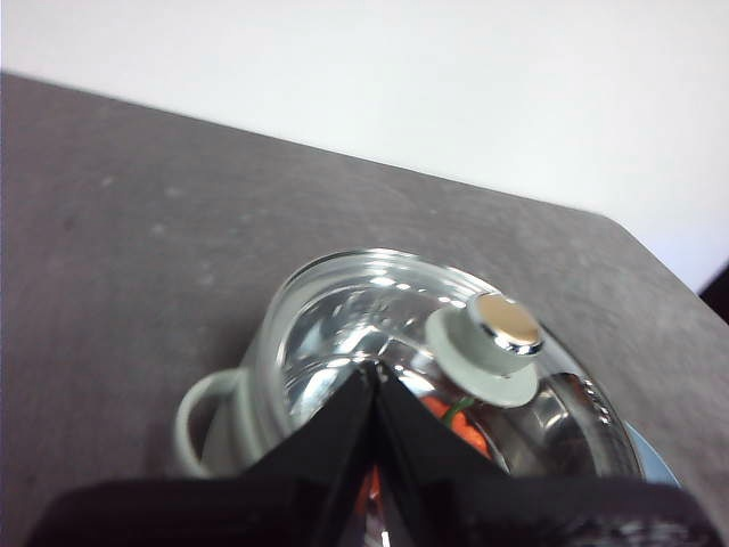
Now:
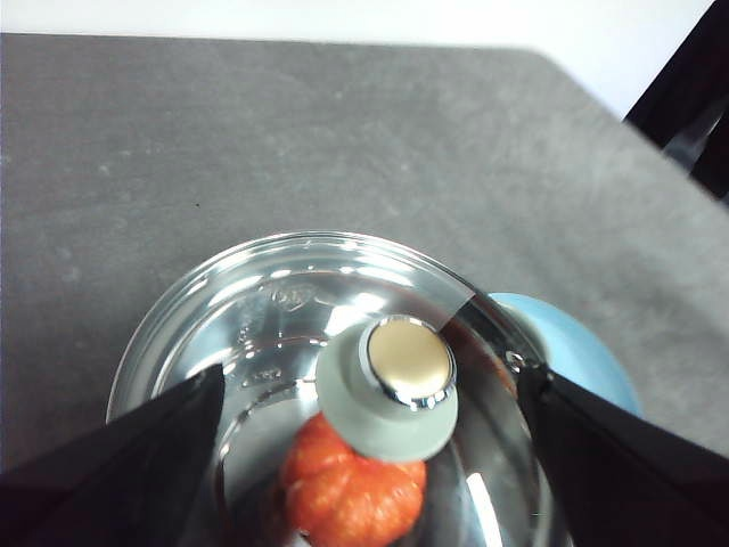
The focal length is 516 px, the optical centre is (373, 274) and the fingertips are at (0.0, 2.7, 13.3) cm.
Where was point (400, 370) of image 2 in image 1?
[499, 324]
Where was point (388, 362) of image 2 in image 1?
[490, 317]
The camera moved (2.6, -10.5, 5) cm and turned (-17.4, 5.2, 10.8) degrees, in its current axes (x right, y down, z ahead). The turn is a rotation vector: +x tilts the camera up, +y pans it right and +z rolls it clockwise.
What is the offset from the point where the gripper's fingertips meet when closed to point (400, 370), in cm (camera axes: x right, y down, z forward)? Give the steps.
In image 1: (499, 324)
Lens distortion: small
Corrected for the turn = (499, 324) rotated by (17.4, -5.2, -10.8) degrees = (445, 146)
Disparity in y = 146 - 370 = -224 px
Pixels from centre = 146 - 274 = -128 px
Depth = (focal length * move down - pixels from centre * move ahead) / disparity = (516 * (-10.5) - (-128) * 5) / (-224) = (-5418 - (-640)) / (-224) = -4778 / (-224) = 21.3 cm
Right of the camera = (x - centre x) * depth / focal length = (400 - 373) * 21.3 / 516 = 1.1 cm
Down from the camera = (y - centre y) * depth / focal length = (370 - 274) * 21.3 / 516 = 4.0 cm
Offset = (right, down, depth) - fingertips = (1.1, 4.0, 21.3) - (0.0, 2.7, 13.3) = (1.1, 1.3, 8.0) cm
Is that point where the fingertips would close? no
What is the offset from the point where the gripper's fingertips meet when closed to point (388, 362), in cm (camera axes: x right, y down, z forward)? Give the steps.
In image 1: (490, 317)
Lens distortion: small
Corrected for the turn = (490, 317) rotated by (17.4, -5.2, -10.8) degrees = (435, 141)
Disparity in y = 141 - 362 = -221 px
Pixels from centre = 141 - 274 = -133 px
Depth = (focal length * move down - pixels from centre * move ahead) / disparity = (516 * (-10.5) - (-133) * 5) / (-221) = (-5418 - (-665)) / (-221) = -4753 / (-221) = 21.5 cm
Right of the camera = (x - centre x) * depth / focal length = (388 - 373) * 21.5 / 516 = 0.6 cm
Down from the camera = (y - centre y) * depth / focal length = (362 - 274) * 21.5 / 516 = 3.7 cm
Offset = (right, down, depth) - fingertips = (0.6, 3.7, 21.5) - (0.0, 2.7, 13.3) = (0.6, 1.0, 8.2) cm
Is that point where the fingertips would close? no
